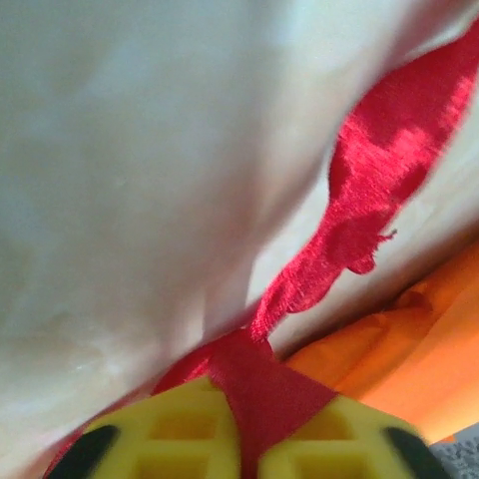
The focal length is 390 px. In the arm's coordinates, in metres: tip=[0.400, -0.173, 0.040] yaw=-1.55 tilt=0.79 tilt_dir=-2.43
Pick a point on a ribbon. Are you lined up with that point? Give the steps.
Ribbon: pixel (373, 170)
Spot straight below the gripper: (201, 306)
Gap right in the picture ≈ 0.045 m
Gap up in the picture ≈ 0.031 m
Picture right, in the arm's axes = (cos(yaw), sin(yaw)) = (cos(-1.55), sin(-1.55)) = (0.021, -1.000)
Picture up, in the arm's axes = (-sin(yaw), cos(yaw)) = (1.000, 0.021)
Move = gap right * picture right + gap up * picture up = 0.045 * (0.021, -1.000) + 0.031 * (1.000, 0.021) = (0.032, -0.044) m
Goal = tip + move = (0.400, -0.173) + (0.032, -0.044) = (0.432, -0.217) m
Distance to move = sqrt(0.032^2 + (-0.044)^2) = 0.054 m
Lined up (within 0.02 m)? 0.054 >= 0.02, so no
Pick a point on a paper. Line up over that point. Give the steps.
Paper: pixel (453, 329)
Spot straight below the gripper: (201, 306)
Gap right in the picture ≈ 0.103 m
Gap up in the picture ≈ -0.081 m
Picture right, in the arm's axes = (cos(yaw), sin(yaw)) = (cos(-1.55), sin(-1.55)) = (0.021, -1.000)
Picture up, in the arm's axes = (-sin(yaw), cos(yaw)) = (1.000, 0.021)
Move = gap right * picture right + gap up * picture up = 0.103 * (0.021, -1.000) + (-0.081) * (1.000, 0.021) = (-0.079, -0.105) m
Goal = tip + move = (0.400, -0.173) + (-0.079, -0.105) = (0.321, -0.278) m
Distance to move = sqrt((-0.079)^2 + (-0.105)^2) = 0.131 m
Lined up before moving (within 0.02 m)? 0.131 >= 0.02, so no
